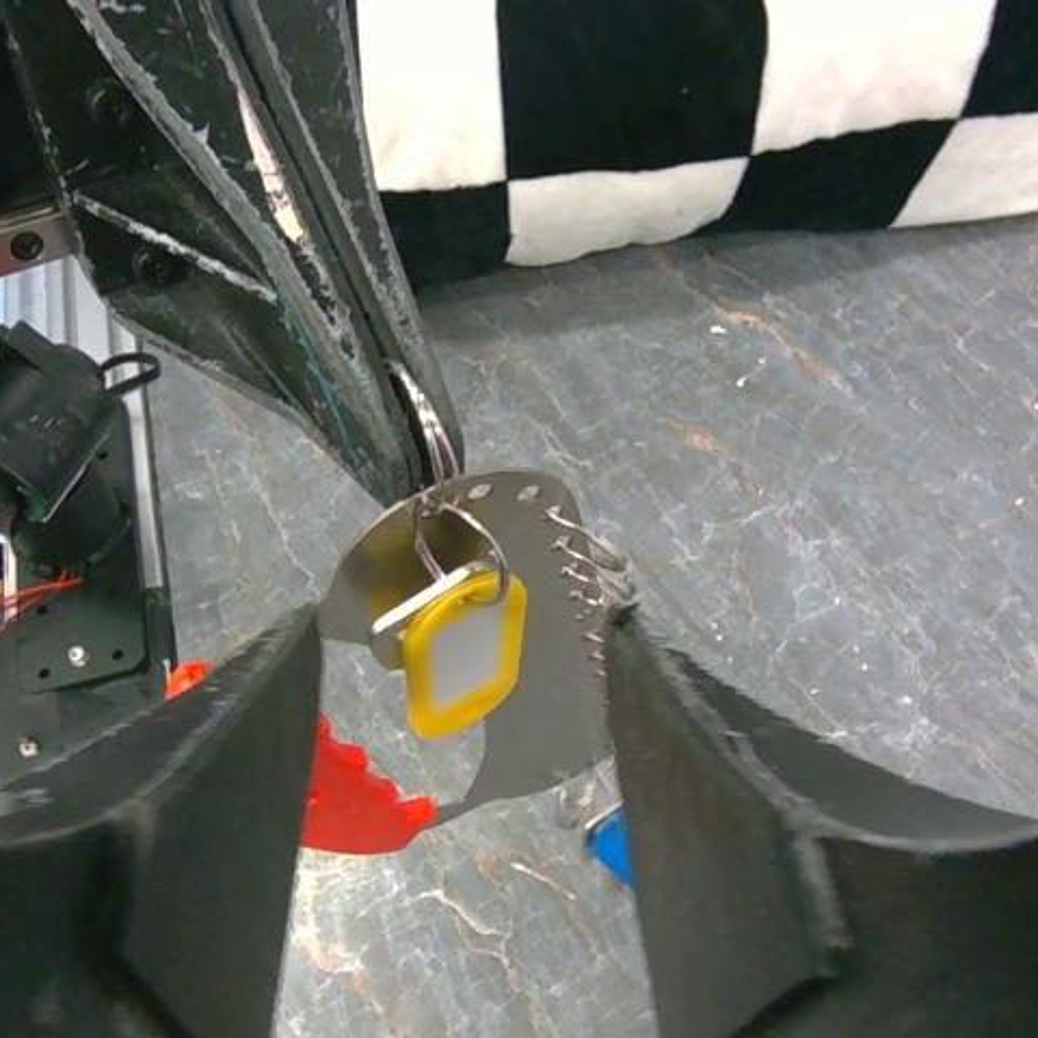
A gripper closing on the yellow-capped key at [466, 632] needs an opening of about 2.0cm.
